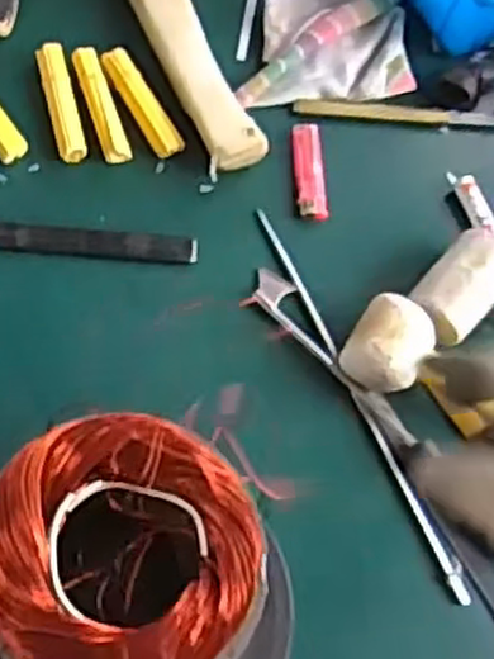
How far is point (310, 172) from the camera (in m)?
0.726
